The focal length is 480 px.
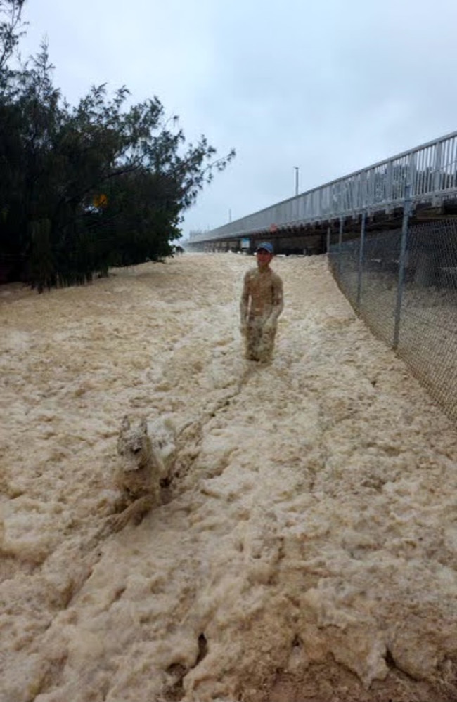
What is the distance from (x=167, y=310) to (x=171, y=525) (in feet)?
18.1

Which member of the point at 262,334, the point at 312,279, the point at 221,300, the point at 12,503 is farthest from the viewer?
the point at 312,279

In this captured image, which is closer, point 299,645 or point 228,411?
point 299,645

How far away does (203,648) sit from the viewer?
240cm

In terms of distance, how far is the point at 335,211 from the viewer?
14109mm

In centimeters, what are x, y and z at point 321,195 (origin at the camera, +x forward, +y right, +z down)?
(1598, 309, -516)

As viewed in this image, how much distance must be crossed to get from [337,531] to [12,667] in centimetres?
191

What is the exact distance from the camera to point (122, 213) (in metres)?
10.5

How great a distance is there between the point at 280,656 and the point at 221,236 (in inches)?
1500

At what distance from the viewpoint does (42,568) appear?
290cm

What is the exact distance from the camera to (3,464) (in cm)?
375

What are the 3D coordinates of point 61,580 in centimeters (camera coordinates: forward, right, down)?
(280, -97, 134)

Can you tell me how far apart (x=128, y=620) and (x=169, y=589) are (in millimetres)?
272

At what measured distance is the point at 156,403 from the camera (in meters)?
4.95

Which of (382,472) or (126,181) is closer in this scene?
(382,472)

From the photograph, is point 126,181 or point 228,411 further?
point 126,181

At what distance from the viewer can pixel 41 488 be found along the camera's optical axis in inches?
140

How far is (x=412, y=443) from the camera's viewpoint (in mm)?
4074

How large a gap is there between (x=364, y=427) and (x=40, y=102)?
341 inches

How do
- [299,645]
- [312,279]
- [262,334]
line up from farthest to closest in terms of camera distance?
[312,279], [262,334], [299,645]

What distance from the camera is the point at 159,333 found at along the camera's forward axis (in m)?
7.08

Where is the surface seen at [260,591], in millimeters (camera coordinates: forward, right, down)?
(2611, 174, 1305)

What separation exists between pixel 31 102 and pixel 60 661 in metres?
9.48
